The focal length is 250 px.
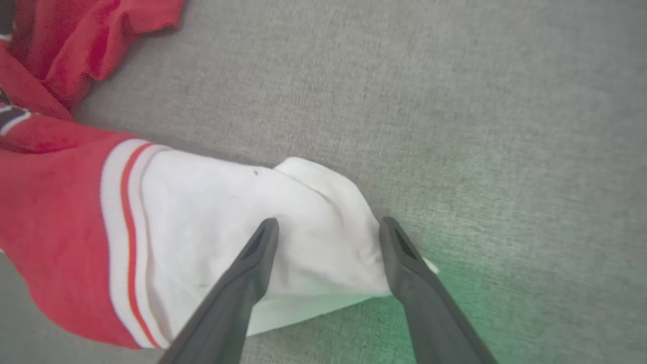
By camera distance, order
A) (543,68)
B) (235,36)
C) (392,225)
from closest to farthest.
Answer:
(392,225) < (543,68) < (235,36)

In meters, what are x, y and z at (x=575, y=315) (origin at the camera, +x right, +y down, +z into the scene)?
(0.106, 0.056, 0.098)

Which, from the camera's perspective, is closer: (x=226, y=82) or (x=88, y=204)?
(x=88, y=204)

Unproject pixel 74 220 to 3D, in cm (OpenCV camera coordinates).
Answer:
(-10.6, 1.6, 10.2)

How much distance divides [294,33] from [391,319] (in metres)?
0.156

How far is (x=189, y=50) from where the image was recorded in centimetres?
15.0

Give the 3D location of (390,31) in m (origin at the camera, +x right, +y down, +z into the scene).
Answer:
(0.036, -0.081, 0.132)

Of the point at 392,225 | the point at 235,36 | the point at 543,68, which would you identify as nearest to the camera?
the point at 392,225

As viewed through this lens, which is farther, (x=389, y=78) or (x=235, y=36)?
(x=235, y=36)

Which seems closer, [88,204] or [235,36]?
[88,204]

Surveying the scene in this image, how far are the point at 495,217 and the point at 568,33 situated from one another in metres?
0.104

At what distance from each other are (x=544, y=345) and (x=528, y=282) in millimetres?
27

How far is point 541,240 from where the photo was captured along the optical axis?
104mm

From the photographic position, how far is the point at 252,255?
0.269 feet

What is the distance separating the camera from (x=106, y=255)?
0.325 ft

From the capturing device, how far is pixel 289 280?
102mm

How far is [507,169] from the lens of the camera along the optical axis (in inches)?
4.33

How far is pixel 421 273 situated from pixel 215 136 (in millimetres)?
119

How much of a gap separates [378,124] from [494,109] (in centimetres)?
5.4

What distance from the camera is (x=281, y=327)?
0.120 m

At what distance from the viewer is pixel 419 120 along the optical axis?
120mm

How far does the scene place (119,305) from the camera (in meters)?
0.098

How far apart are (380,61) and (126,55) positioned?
0.535 ft
